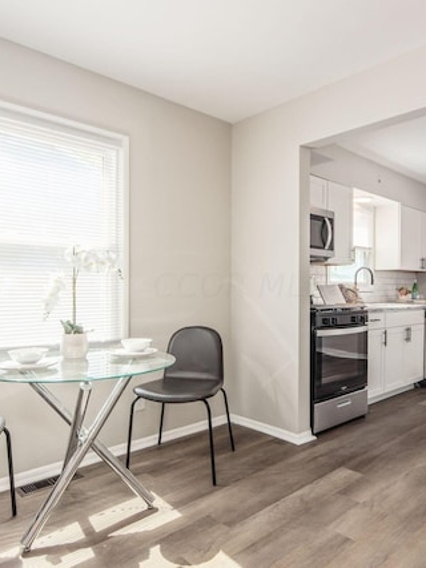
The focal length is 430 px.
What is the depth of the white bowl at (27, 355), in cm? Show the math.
Opposite edges: (9, 357), (47, 353)
True size ≈ 17.8 cm
Size in pixels = √((47 − 9)² + (357 − 353)²) = 38 px
Distance from the camera = focal length × true size / size in pixels = 430 × 17.8 / 38 = 201.4 cm
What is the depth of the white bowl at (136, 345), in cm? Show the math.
Opposite edges: (120, 342), (152, 342)
True size ≈ 17.3 cm
Size in pixels = 152 − 120 = 32 px
Distance from the camera = focal length × true size / size in pixels = 430 × 17.3 / 32 = 232.5 cm
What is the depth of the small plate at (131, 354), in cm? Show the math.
Opposite edges: (110, 354), (158, 352)
True size ≈ 25.8 cm
Size in pixels = √((158 − 110)² + (354 − 352)²) = 48 px
Distance from the camera = focal length × true size / size in pixels = 430 × 25.8 / 48 = 231.1 cm
